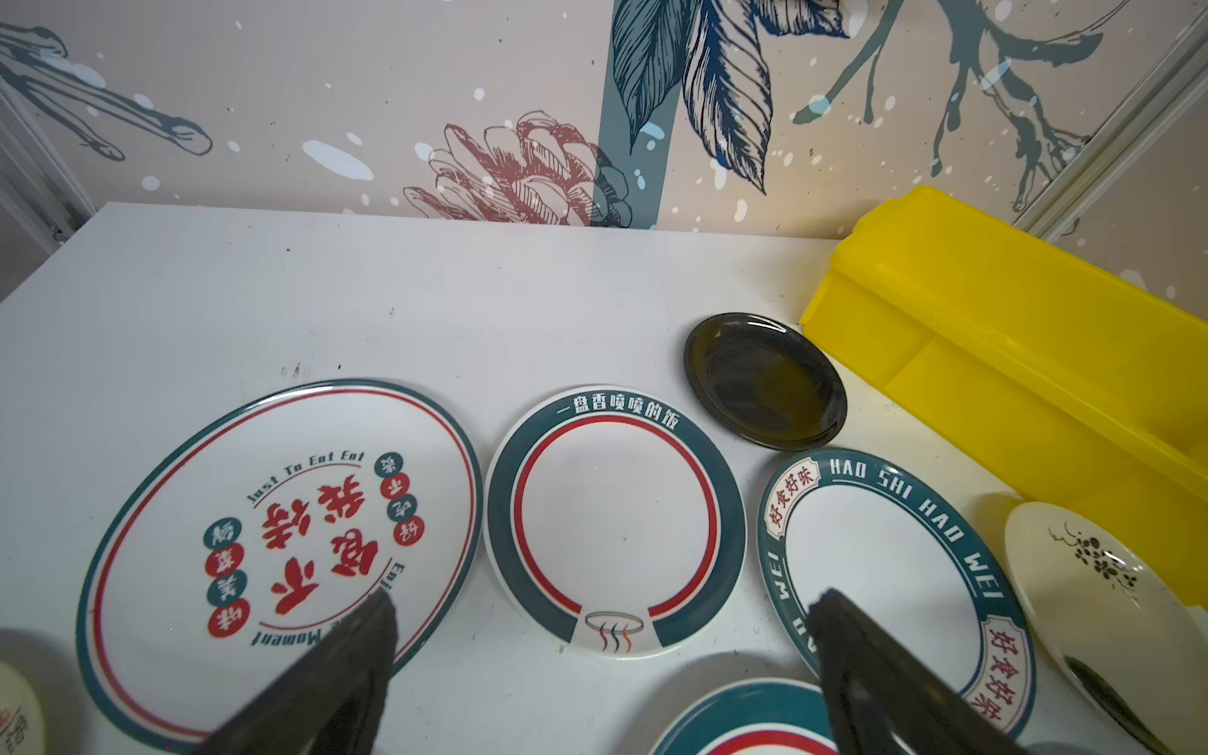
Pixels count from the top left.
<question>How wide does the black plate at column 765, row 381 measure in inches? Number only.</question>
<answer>5.9</answer>
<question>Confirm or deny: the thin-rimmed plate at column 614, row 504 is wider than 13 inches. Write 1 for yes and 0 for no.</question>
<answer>0</answer>
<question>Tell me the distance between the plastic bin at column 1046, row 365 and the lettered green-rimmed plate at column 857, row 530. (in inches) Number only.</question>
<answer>7.2</answer>
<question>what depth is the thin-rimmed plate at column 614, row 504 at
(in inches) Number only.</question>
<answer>12.2</answer>
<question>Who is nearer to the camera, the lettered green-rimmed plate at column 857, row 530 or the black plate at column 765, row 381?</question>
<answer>lettered green-rimmed plate</answer>
